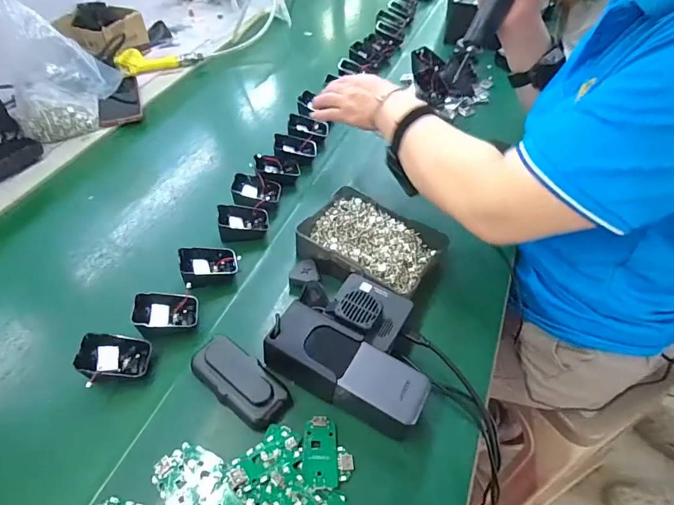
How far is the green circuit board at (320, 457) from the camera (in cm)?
37.6
